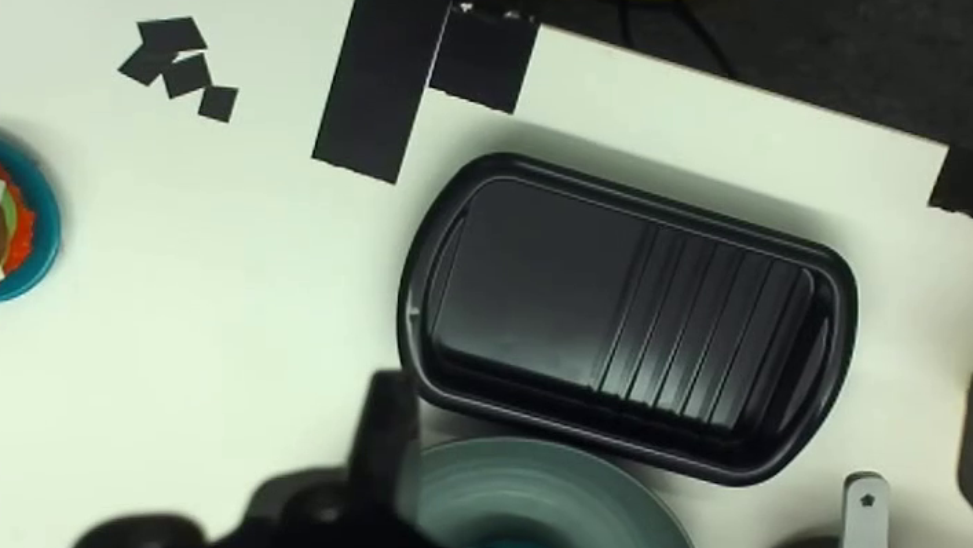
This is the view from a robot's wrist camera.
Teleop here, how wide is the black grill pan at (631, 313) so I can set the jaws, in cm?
15.1 cm
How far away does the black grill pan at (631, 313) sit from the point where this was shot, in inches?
23.4 in
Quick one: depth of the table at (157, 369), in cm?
61.0 cm
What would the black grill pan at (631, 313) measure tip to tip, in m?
0.258 m
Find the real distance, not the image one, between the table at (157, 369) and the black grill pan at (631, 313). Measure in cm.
28.6 cm
